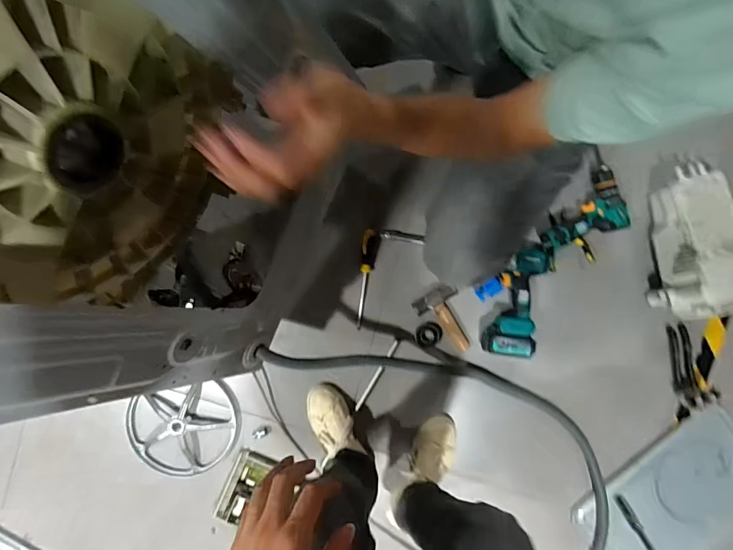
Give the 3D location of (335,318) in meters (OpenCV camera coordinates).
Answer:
(-0.076, 0.108, 1.031)

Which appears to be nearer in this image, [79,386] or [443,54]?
[79,386]

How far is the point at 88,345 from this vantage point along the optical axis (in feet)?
1.507

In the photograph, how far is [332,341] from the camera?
1032 mm

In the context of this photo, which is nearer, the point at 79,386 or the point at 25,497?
the point at 79,386

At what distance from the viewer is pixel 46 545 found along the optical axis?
1.082 metres

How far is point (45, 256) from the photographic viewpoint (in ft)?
1.530

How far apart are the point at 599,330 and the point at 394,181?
0.638 metres

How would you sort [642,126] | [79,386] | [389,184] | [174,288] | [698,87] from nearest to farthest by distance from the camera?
[698,87], [642,126], [79,386], [174,288], [389,184]

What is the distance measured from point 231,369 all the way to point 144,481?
0.694 meters

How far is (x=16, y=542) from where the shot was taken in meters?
1.073

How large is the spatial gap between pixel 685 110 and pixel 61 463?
1.472m

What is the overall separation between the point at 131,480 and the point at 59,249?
0.965m

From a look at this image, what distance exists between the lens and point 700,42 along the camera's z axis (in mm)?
319

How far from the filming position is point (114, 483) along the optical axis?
115.3 centimetres

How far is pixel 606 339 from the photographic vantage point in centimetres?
105.0

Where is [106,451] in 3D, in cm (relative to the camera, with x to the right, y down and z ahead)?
(-72.5, 49.2, 115.8)

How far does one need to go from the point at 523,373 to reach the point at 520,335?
0.550 feet

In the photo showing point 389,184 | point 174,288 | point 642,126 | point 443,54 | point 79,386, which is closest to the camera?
point 642,126

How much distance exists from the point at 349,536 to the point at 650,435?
1.013 metres

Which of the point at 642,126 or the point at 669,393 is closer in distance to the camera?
the point at 642,126

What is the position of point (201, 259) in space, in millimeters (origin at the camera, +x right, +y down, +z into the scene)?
(-402, -38, 1014)

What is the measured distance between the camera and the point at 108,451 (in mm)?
1159
